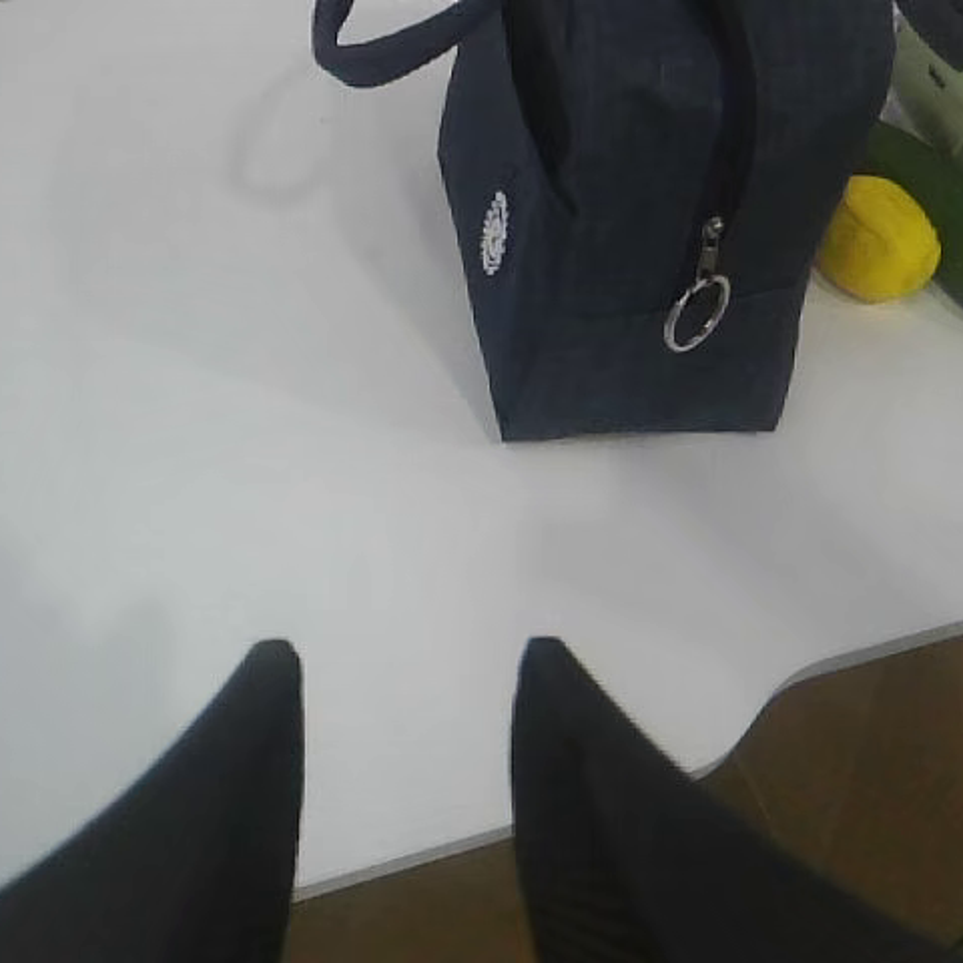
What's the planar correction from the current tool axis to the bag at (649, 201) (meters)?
Right: 0.080 m and up: 0.036 m.
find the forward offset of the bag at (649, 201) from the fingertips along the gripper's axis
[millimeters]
Approximately 228 mm.
